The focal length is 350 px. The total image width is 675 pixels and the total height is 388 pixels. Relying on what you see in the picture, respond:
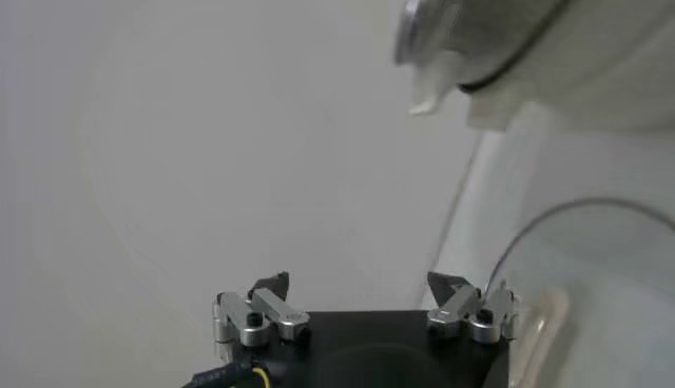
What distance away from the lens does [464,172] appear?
0.634 metres

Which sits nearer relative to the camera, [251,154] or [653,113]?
[653,113]

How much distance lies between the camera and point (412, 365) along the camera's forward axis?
0.445 ft

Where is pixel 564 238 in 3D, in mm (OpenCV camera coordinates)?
(224, 42, 344)

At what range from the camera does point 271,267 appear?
66.9 centimetres

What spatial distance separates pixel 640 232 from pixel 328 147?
17.92 inches

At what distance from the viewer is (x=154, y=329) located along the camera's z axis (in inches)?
27.40

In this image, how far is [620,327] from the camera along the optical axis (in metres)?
0.262

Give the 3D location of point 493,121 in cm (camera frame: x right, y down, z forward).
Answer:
(12.8, -6.3, 29.0)

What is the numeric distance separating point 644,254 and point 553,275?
93 millimetres

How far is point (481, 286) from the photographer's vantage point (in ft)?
1.536

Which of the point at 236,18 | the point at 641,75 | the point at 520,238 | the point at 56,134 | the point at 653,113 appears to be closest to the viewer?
the point at 641,75

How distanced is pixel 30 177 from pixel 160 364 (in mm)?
441

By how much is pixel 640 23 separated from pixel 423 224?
0.474 meters

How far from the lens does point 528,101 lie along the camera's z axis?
0.272 meters

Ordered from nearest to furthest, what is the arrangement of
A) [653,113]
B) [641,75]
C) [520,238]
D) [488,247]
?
[641,75]
[653,113]
[520,238]
[488,247]

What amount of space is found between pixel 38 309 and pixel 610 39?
0.968m

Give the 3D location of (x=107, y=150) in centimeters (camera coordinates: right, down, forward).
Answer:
(-43.0, -8.6, 63.2)

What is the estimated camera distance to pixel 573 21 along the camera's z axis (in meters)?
0.205

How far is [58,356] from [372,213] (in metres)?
0.713

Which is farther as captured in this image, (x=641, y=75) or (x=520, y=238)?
(x=520, y=238)

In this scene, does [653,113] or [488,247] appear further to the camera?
[488,247]

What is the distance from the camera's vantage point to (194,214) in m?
0.651
